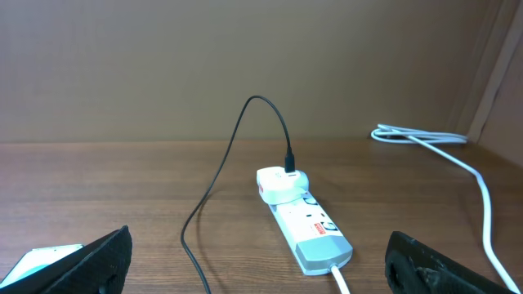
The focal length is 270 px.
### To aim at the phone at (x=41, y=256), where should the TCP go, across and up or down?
26 centimetres left and 18 centimetres down to line up with the phone at (x=41, y=256).

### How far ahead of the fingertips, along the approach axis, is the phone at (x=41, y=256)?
About 15 centimetres along the axis.

